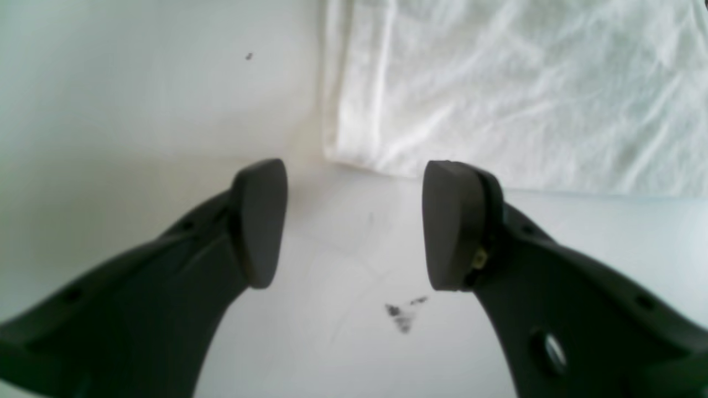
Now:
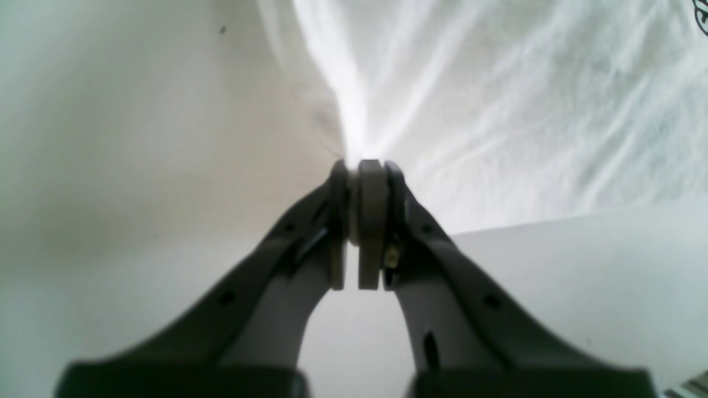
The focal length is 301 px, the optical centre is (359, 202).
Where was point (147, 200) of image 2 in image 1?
[138, 236]
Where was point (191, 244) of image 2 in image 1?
hidden
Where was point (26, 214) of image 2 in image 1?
out of view
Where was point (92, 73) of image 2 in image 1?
[88, 86]
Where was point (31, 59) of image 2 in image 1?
[15, 61]
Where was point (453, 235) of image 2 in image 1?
hidden
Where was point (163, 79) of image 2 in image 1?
[174, 101]
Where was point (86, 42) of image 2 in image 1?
[86, 50]
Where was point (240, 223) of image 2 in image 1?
hidden
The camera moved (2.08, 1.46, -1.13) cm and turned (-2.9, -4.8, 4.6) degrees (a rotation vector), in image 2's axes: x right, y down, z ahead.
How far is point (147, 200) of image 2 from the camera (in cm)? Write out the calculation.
In image 1: (138, 236)
Lens distortion: small
Corrected for the turn = (138, 236) rotated by (2.9, 4.8, -4.6) degrees = (178, 235)
Shift in y = 235 - 200 = 35 px
Pixels from centre = 235 - 202 = 33 px
Depth = (focal length · move down - pixels from centre · move ahead) / shift = (301 · 1.46 - 33 · (-1.13)) / 35 = (439.46 - (-37.29)) / 35 = 476.75 / 35 = 13.6 cm
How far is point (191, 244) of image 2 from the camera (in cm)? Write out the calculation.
In image 1: hidden, so can't triangulate
Depth by eye ≈ 13.6 cm
